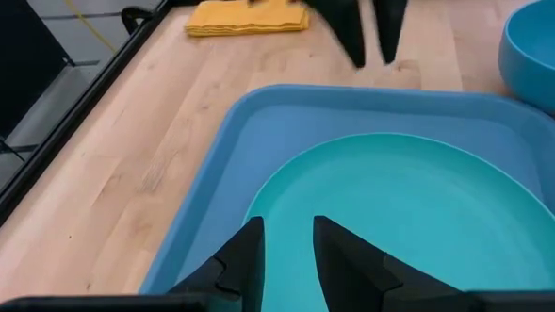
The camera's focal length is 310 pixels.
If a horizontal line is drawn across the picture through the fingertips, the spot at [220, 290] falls below it.
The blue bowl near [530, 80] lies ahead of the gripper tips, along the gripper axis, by 0.21 meters.
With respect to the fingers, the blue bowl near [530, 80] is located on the right.
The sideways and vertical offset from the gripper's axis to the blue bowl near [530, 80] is 0.25 meters to the right and 0.04 meters up.
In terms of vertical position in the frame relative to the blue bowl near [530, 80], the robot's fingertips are further down.
